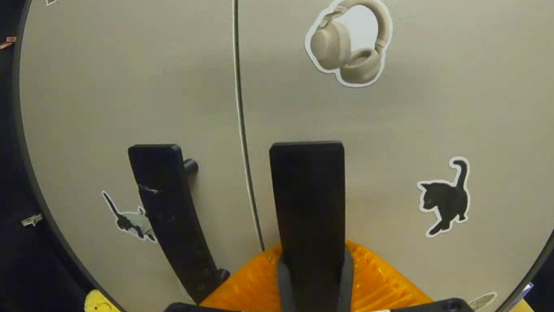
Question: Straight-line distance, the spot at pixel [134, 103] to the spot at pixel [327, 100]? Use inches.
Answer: roughly 4.5 inches

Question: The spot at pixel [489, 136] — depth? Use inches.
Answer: Somewhere near 4.5 inches.

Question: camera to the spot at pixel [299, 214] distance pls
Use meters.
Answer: 0.110 meters or so.

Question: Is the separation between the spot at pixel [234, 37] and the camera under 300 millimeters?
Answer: yes

